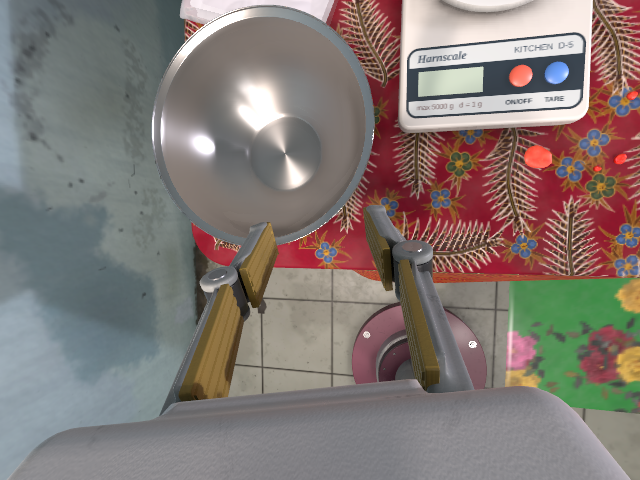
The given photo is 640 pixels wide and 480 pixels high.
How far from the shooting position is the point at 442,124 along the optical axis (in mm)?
276

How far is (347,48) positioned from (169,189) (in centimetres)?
19.5

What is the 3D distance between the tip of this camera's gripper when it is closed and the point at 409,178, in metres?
0.180

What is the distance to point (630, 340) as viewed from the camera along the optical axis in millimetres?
964

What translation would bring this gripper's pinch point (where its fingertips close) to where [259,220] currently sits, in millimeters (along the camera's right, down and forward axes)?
(-63, -23, 128)

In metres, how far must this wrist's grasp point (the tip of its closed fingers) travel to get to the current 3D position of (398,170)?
0.179

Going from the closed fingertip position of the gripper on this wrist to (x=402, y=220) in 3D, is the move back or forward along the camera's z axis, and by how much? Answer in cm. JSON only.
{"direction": "forward", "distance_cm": 13.9}

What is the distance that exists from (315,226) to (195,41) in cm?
19.3

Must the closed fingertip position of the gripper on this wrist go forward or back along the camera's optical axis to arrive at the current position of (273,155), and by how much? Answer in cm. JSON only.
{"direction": "forward", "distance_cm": 15.8}

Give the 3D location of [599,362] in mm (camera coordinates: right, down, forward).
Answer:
(969, 424, 984)

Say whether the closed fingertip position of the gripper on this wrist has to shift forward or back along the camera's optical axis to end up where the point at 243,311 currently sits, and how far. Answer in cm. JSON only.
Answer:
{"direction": "back", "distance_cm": 3.6}

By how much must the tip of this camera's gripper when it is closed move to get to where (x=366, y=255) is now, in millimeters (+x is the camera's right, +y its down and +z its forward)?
(53, 16, 148)

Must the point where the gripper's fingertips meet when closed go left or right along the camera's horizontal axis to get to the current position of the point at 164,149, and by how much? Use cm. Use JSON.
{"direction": "left", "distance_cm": 14.4}

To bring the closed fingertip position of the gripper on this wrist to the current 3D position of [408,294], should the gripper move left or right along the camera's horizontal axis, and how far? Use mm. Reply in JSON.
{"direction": "right", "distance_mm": 31}

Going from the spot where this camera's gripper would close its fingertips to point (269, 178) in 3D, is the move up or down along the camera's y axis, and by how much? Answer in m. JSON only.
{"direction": "up", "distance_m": 0.074}

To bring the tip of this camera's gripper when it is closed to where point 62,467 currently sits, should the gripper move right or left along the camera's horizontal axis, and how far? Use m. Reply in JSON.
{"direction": "left", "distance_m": 0.042}

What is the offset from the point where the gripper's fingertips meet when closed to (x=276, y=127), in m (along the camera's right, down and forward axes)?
(-0.049, -0.132, 0.155)

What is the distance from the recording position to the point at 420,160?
0.304 m

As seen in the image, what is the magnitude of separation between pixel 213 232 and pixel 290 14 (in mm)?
193

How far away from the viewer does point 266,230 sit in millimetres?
175
